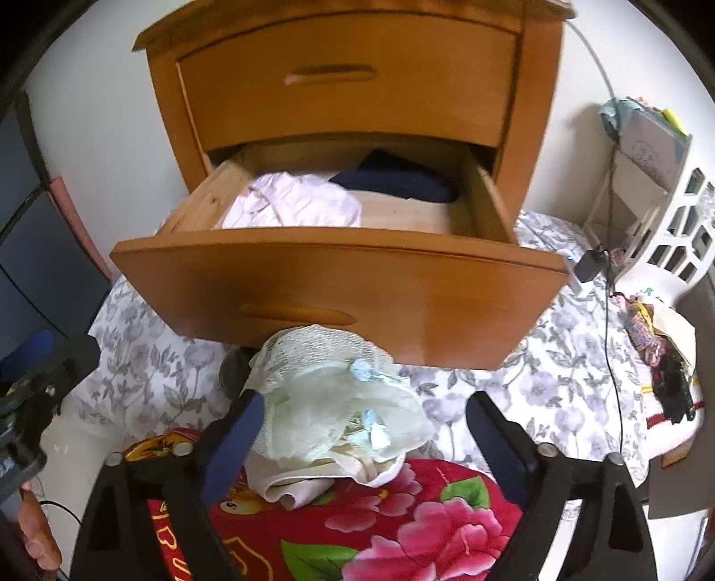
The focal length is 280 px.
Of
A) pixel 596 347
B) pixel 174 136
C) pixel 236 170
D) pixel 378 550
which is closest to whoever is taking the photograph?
pixel 378 550

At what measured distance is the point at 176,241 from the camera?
0.165 meters

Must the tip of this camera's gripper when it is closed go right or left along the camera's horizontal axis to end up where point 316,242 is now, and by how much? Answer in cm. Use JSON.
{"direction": "left", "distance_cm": 2.7}

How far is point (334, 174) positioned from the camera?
387mm

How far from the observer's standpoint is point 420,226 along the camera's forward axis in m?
0.312

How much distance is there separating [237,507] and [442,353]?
0.703ft

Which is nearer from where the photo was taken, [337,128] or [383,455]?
[383,455]

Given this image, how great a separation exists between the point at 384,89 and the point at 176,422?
53.1 cm

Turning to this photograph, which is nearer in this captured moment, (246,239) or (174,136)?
(246,239)

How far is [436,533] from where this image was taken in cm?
12.6

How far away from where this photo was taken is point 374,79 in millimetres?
203

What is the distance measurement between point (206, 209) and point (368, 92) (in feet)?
0.808

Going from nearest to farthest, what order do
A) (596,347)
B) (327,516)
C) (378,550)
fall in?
1. (378,550)
2. (327,516)
3. (596,347)

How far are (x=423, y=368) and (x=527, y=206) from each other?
595mm

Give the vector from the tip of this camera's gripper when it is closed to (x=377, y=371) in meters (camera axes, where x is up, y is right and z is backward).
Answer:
(-0.008, 0.011, -0.083)

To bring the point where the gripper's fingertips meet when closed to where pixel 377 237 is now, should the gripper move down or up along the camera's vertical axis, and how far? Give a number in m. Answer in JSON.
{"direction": "up", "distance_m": 0.080}

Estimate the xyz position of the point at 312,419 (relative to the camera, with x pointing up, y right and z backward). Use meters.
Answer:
(-0.075, -0.036, -0.185)

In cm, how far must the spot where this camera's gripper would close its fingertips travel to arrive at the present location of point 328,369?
7.6

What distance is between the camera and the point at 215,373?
39.1cm

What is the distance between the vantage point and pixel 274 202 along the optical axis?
280 mm

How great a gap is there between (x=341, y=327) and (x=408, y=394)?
0.261 feet

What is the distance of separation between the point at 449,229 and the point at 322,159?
9.45 inches

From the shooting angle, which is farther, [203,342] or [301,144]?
[203,342]

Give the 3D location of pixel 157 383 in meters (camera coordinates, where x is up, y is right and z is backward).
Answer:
(-0.122, -0.362, -0.377)

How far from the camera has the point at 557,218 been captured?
2.030 ft

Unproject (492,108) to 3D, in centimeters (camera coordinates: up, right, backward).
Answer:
(21.9, 13.8, -20.5)

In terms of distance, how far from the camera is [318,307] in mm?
203
